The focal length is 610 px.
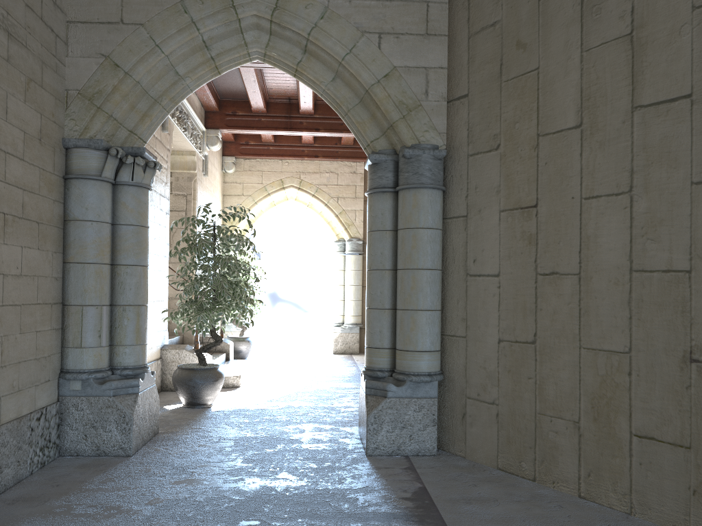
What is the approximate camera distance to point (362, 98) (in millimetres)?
3561

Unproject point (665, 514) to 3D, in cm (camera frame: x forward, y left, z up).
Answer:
(241, -125, -89)

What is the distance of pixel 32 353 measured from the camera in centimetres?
300

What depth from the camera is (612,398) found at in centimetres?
262

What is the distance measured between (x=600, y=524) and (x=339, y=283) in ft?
23.4

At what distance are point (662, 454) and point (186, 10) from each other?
3238mm

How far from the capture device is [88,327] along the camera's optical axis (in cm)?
332

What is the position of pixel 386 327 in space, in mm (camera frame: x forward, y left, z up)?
(3574, -208, -211)

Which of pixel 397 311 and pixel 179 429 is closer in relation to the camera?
pixel 397 311

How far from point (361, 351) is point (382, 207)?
20.1 ft

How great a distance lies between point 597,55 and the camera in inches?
107

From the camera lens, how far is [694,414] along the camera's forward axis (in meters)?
2.32

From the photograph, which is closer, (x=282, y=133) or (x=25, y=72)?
(x=25, y=72)

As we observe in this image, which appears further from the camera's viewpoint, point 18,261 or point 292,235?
point 292,235

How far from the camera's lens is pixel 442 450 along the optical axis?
11.7 ft

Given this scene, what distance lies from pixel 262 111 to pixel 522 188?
515cm

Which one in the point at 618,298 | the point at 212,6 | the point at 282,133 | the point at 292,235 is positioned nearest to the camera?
the point at 618,298

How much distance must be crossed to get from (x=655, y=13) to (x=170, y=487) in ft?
9.62

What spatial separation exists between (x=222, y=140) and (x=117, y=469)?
667 cm

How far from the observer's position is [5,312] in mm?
2731

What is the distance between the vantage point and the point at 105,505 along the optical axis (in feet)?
8.38

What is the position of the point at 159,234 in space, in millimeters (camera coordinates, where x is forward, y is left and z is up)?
(5417, 1709, 506)

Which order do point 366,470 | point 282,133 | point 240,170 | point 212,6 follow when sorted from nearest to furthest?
point 366,470 → point 212,6 → point 282,133 → point 240,170
